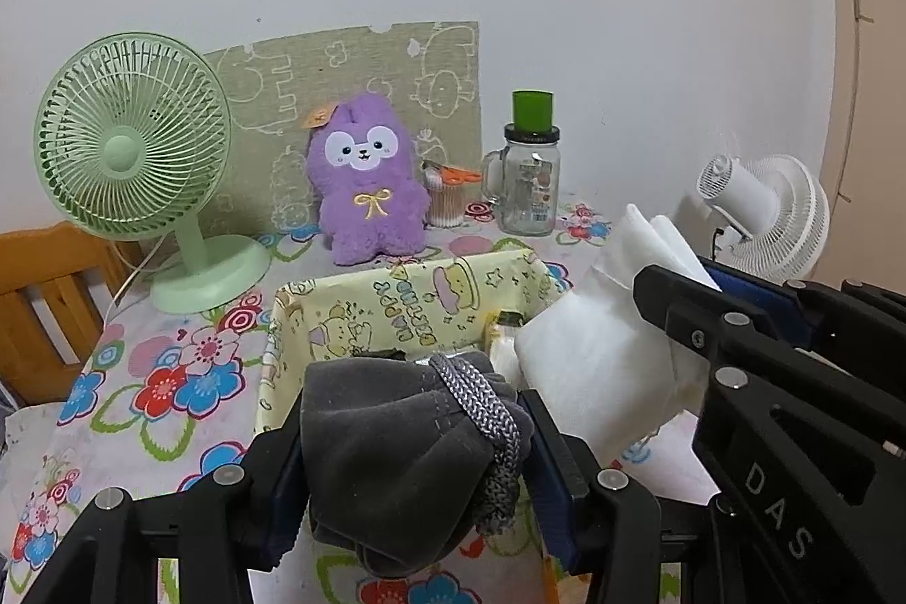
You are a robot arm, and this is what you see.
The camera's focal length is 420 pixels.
Operator: What does the purple plush toy at (361, 154) measure across?
a) 6.0 cm
b) 8.5 cm
c) 12.0 cm
Robot: c) 12.0 cm
Operator: What's the camera's distance to the green desk fan at (132, 123)?
a) 4.9 cm
b) 29.5 cm
c) 8.9 cm
d) 16.2 cm
Robot: b) 29.5 cm
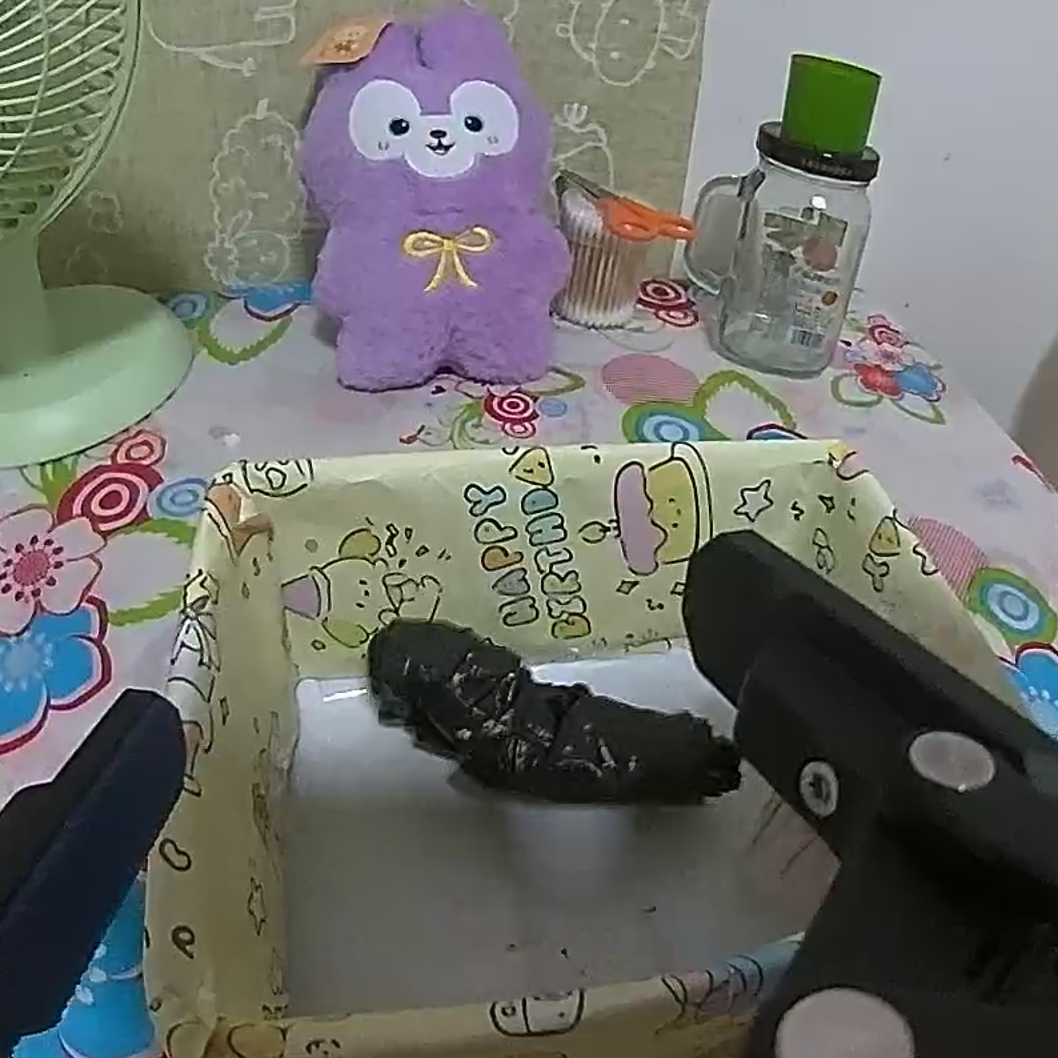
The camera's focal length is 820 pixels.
Operator: What does the purple plush at (428, 139) measure across?
a) 5.9 cm
b) 12.3 cm
c) 25.7 cm
Robot: b) 12.3 cm
Operator: What's the camera's distance to the purple plush at (428, 139)?
a) 20.6 cm
b) 78.0 cm
c) 10.6 cm
d) 40.1 cm
Robot: d) 40.1 cm
